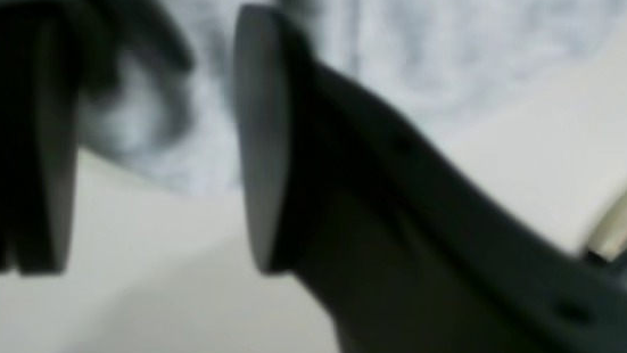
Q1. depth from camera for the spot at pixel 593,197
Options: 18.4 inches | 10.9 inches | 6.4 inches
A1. 18.4 inches

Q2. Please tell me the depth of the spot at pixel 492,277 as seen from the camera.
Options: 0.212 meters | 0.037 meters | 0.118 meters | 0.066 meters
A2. 0.066 meters

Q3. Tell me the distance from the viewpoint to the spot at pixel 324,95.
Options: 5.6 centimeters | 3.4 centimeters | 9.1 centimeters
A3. 9.1 centimeters

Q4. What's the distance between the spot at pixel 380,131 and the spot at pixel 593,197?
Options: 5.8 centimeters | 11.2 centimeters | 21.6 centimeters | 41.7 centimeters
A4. 41.7 centimeters

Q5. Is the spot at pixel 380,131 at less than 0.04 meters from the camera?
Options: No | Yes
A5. No

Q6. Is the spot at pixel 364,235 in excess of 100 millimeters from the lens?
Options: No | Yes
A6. No

